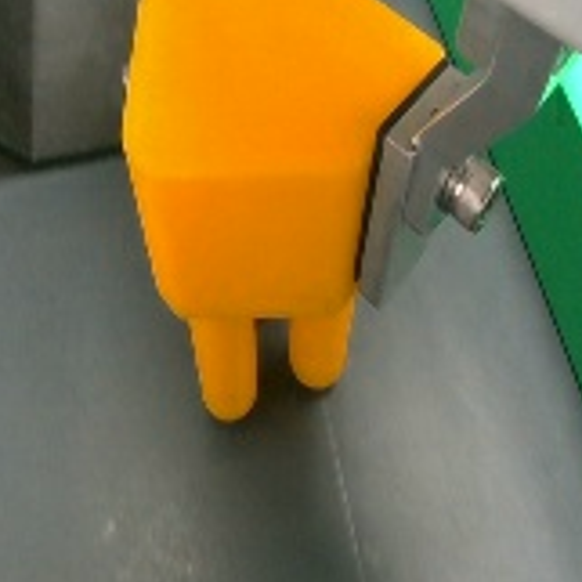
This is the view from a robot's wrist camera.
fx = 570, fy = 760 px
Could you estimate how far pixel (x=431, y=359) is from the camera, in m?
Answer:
The depth is 0.209 m.
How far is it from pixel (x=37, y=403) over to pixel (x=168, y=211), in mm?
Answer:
I'd say 102 mm.
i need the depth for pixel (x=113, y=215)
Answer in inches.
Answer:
Approximately 8.9 in.
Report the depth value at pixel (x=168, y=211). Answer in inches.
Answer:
It's roughly 4.9 in from the lens.
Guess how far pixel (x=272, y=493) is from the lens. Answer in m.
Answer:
0.187 m from the camera.
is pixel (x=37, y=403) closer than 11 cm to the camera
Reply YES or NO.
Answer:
NO
